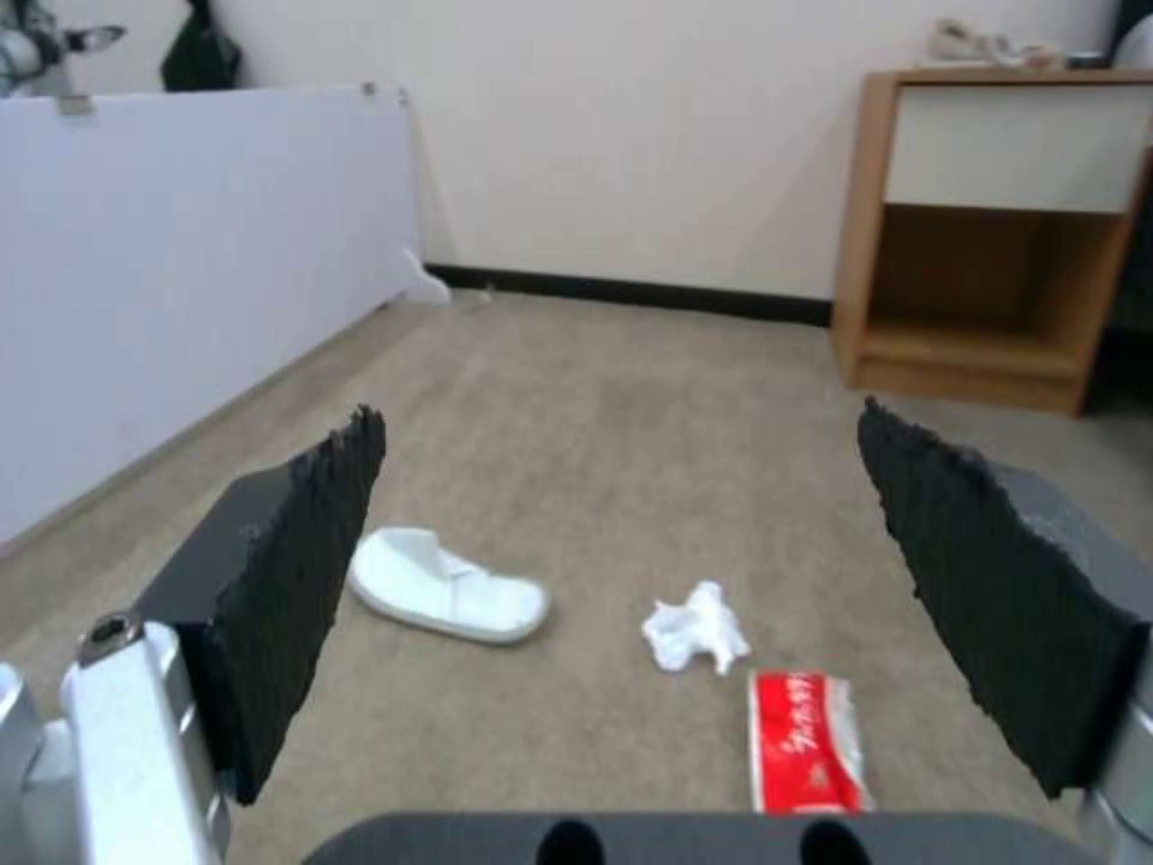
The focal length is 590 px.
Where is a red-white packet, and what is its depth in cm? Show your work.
Location: (808, 738)
Edge pixels: (749, 743), (859, 738)
Size in pixels = √((859 - 749)² + (743 - 738)²) = 110 px
True size ≈ 9.2 cm
Depth = focal length · true size / size in pixels = 590 · 9.2 / 110 = 49.3 cm
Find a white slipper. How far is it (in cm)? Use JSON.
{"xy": [448, 589], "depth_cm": 67.7}
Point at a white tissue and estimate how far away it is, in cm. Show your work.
Location: (693, 627)
Edge pixels: (653, 655), (736, 617)
Size in pixels = √((736 - 653)² + (655 - 617)²) = 91 px
True size ≈ 9.9 cm
Depth = focal length · true size / size in pixels = 590 · 9.9 / 91 = 64.2 cm
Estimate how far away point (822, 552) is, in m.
0.763
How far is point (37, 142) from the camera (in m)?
0.736
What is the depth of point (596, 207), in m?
1.483
